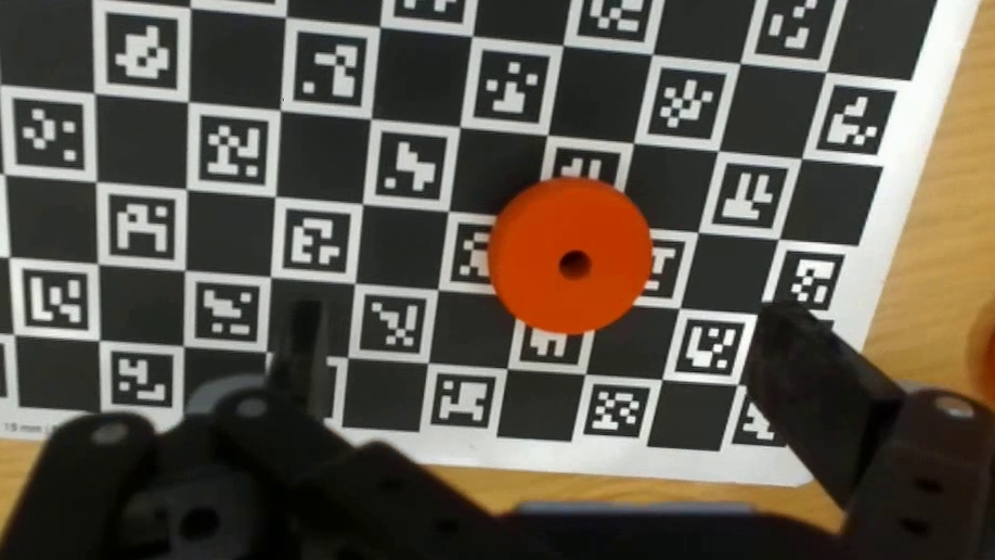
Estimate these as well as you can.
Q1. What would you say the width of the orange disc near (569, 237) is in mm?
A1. 37 mm

